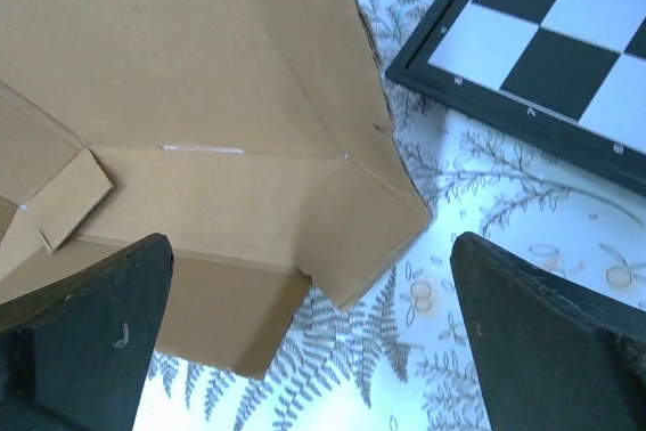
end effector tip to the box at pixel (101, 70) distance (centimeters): 15
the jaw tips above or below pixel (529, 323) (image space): above
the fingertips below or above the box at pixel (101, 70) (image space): below
